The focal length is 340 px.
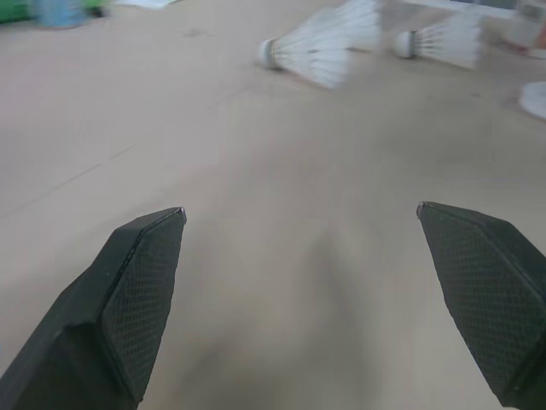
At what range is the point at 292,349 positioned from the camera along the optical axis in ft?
0.431

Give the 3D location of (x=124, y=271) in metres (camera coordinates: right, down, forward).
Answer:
(-0.029, 0.013, 0.064)

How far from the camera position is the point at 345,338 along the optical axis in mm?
135

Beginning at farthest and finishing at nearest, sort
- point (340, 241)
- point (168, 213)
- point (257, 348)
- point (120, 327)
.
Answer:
point (340, 241) > point (257, 348) > point (168, 213) > point (120, 327)

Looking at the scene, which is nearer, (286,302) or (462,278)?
(462,278)

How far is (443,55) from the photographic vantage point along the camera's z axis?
0.321m

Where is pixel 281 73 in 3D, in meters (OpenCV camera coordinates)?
(0.007, -0.124, 0.314)

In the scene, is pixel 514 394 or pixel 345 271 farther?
pixel 345 271

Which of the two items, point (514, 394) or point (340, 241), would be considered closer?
point (514, 394)

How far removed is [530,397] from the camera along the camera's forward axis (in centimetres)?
6.1

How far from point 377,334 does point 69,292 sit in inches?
4.53

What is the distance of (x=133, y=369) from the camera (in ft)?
0.215

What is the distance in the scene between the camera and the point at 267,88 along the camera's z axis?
0.957 feet

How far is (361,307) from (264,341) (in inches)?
1.76

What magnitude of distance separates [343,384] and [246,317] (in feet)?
0.147

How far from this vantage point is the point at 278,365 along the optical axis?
0.125 m

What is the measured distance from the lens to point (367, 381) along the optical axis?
0.399 ft

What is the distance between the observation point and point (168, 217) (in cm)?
9.0

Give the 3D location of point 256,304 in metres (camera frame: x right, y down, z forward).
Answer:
(-0.008, 0.043, 0.145)

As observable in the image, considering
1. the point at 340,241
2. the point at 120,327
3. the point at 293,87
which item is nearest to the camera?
the point at 120,327

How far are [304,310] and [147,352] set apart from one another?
0.280 feet

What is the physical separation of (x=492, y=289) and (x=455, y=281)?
0.015 metres
